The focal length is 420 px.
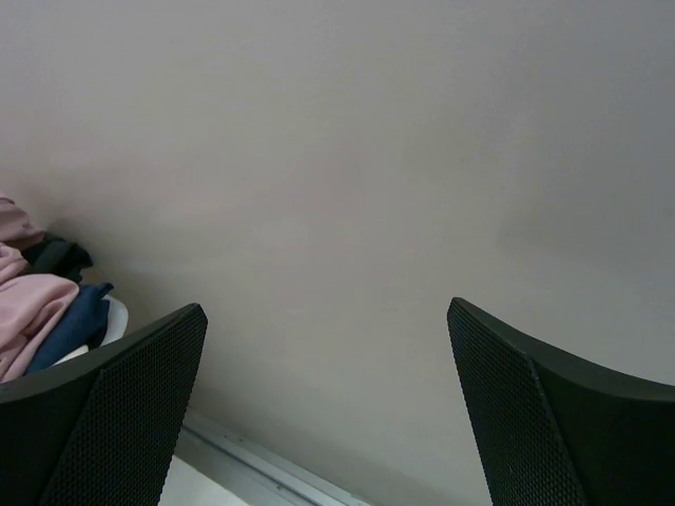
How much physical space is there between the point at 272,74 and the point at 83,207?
258mm

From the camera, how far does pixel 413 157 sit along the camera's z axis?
188mm

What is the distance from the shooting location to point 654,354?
0.176 meters

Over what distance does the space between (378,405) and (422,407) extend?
33 mm

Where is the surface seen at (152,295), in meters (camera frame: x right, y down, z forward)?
(-0.174, 0.036, 0.383)

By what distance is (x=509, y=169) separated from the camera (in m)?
0.170

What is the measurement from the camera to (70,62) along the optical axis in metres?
0.282

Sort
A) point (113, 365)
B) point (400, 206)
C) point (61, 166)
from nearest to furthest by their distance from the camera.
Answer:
point (113, 365), point (400, 206), point (61, 166)

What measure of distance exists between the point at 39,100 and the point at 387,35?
0.297 m

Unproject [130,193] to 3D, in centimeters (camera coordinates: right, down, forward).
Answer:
(-16.0, -4.8, 31.5)

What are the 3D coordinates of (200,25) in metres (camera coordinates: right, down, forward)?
(-0.072, -0.120, 0.214)

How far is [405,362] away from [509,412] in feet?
0.518

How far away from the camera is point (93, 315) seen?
0.302m

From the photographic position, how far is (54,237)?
41.1 cm

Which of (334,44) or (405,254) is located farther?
(405,254)

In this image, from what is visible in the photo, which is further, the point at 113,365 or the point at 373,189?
the point at 373,189

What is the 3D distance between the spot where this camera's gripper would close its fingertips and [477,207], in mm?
86

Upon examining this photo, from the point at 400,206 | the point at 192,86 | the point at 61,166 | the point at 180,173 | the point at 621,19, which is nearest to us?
the point at 621,19

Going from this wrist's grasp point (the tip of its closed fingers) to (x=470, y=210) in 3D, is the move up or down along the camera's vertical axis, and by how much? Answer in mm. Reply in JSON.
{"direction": "up", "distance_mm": 40}

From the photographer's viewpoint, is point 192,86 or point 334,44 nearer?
point 334,44

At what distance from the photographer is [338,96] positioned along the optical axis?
19.3cm

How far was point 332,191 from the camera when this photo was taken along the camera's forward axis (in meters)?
0.219

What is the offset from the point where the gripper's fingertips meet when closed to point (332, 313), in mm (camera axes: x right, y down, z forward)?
(1, 17, 114)

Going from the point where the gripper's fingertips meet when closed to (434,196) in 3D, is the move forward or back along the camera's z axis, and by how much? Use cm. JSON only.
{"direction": "forward", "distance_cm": 4.3}

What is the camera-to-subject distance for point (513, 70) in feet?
0.502

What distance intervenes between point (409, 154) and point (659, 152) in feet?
0.303

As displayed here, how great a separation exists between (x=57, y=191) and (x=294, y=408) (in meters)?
0.292
